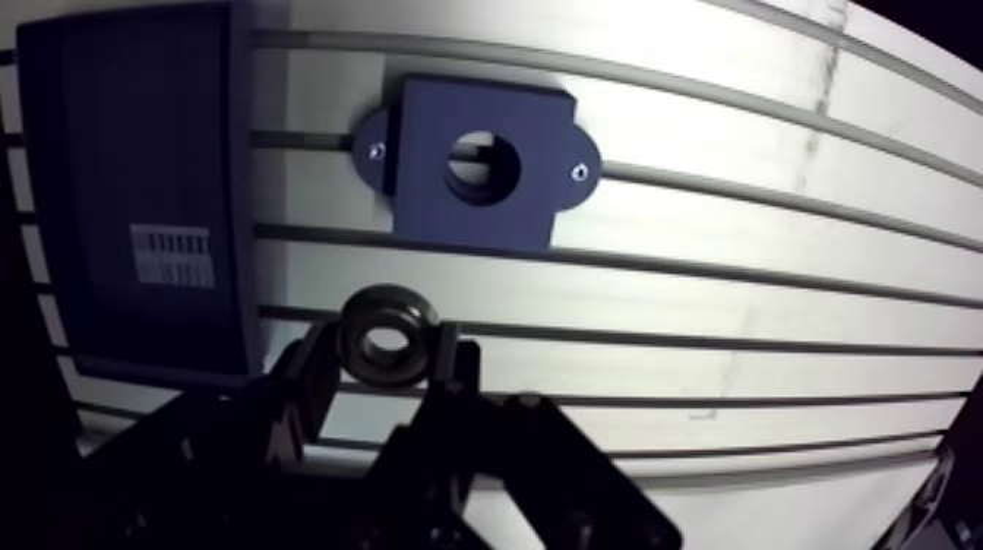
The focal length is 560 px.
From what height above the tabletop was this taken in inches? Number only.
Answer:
10.3
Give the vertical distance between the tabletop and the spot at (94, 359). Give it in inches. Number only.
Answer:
0.9
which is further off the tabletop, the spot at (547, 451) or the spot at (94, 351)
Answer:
spot at (547, 451)
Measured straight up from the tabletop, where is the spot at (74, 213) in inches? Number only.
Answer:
0.0
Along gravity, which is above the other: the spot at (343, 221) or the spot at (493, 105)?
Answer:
spot at (493, 105)
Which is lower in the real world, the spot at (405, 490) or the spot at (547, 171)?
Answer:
spot at (547, 171)
